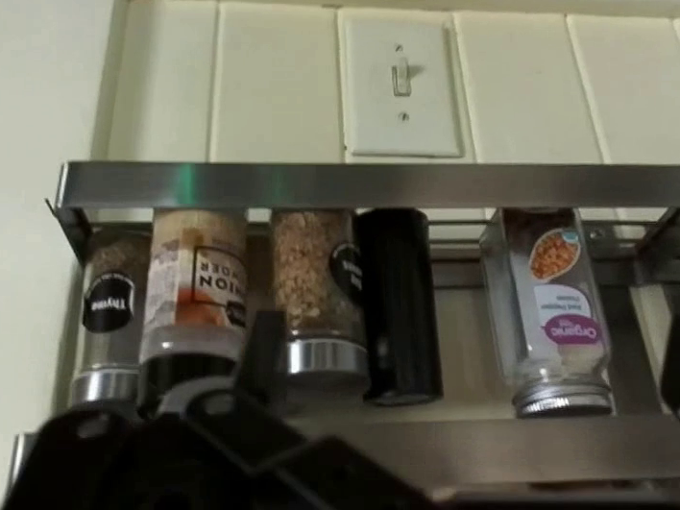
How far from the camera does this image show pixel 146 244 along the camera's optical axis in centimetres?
33.7

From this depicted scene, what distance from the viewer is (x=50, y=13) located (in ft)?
1.566

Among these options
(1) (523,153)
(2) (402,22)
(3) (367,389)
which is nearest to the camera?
(3) (367,389)

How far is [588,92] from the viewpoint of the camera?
1.611ft

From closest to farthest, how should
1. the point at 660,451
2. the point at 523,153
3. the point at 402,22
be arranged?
the point at 660,451, the point at 523,153, the point at 402,22

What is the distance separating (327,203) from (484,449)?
0.125 meters

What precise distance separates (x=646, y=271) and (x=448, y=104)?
171 mm

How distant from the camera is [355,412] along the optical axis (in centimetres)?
33.9

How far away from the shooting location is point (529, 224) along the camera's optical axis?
345 mm

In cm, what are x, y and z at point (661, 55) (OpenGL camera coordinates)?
(23.4, 14.6, -51.6)

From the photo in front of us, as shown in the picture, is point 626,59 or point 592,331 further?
point 626,59

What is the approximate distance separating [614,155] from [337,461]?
42.4 centimetres

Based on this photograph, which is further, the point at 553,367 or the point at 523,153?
the point at 523,153

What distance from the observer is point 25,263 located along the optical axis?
36.9cm

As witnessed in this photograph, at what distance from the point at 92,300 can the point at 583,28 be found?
1.314 ft

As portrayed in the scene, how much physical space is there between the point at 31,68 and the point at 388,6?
25.7 cm

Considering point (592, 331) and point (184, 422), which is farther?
point (592, 331)

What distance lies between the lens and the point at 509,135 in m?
0.466

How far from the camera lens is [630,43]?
0.519m

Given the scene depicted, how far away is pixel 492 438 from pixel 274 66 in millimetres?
327

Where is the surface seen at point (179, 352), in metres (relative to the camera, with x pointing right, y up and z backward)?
(-0.064, -0.039, -0.280)

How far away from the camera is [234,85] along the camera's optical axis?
0.489m

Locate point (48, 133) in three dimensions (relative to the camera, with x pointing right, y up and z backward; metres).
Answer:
(-0.174, 0.073, -0.422)
